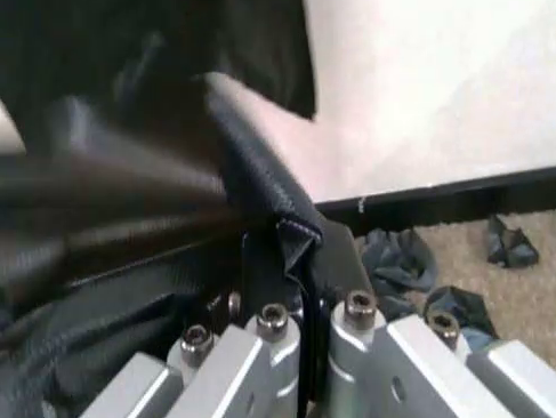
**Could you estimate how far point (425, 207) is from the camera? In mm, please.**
456 mm.

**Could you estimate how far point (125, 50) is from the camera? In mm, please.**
311 mm.

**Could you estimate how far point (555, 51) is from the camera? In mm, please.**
328 mm.

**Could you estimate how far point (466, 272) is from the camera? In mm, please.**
440 mm.

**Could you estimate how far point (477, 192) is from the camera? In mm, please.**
442 mm.

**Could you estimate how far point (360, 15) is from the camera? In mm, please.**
311 mm.

